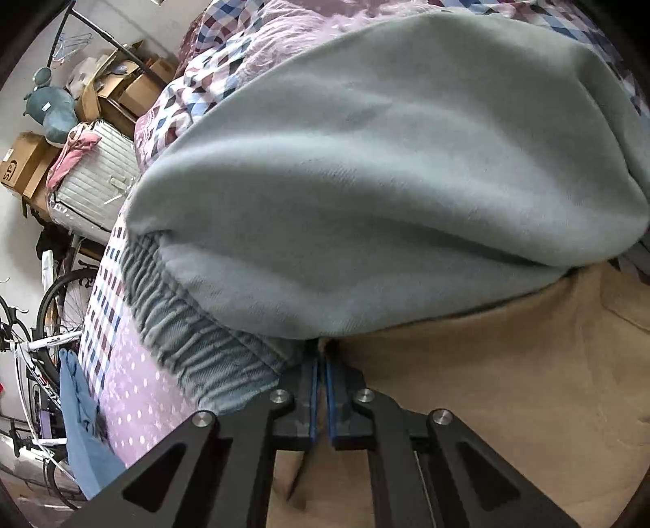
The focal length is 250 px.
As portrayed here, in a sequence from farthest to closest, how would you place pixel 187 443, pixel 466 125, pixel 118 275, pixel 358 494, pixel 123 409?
pixel 118 275 > pixel 123 409 > pixel 358 494 > pixel 466 125 > pixel 187 443

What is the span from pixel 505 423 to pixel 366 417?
75 mm

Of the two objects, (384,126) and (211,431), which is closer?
(211,431)

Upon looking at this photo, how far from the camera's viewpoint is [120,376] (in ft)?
0.84

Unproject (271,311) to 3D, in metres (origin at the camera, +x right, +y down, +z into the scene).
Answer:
(-0.020, 0.011, 0.098)

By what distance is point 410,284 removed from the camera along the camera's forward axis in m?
0.09

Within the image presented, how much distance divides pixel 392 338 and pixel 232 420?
0.276 ft

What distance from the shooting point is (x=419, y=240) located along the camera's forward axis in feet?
0.30

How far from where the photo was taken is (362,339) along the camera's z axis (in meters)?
0.13

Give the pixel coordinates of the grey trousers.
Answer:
[365, 183]

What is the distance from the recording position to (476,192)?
0.07 m

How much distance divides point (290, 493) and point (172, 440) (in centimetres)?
10.5

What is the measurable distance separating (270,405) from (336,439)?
0.02 m

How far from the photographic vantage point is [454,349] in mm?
104

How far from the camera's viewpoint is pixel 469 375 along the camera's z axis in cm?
9.8

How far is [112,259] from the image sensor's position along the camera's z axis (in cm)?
41.2

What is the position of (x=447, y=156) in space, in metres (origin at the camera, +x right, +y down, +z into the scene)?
(0.048, -0.049, 0.079)

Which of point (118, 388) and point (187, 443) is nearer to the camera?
point (187, 443)
